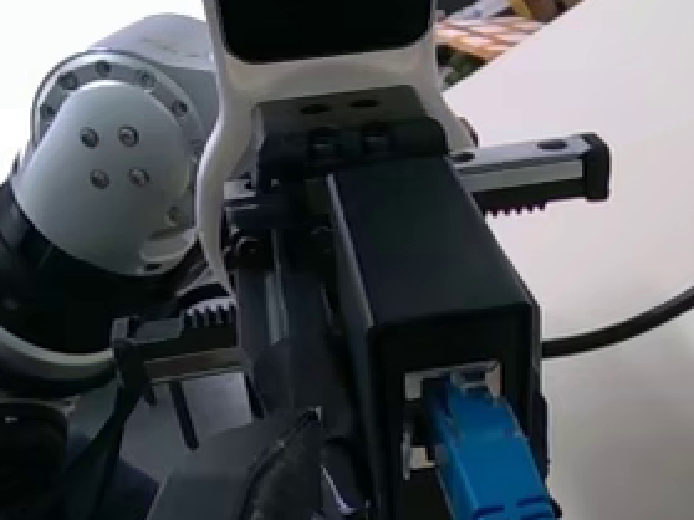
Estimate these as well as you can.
**Question:** What's the z-distance of the surface at [419, 307] from the camera, in millimetres?
**Answer:** 121 millimeters

**Question:** Which is closer to the camera if you compare the surface at [195, 143] and the surface at [374, 287]?
**Answer:** The surface at [374, 287]

**Question:** Distance, the surface at [128, 115] to the surface at [195, 143], in millimetres?
**Answer:** 18 millimeters

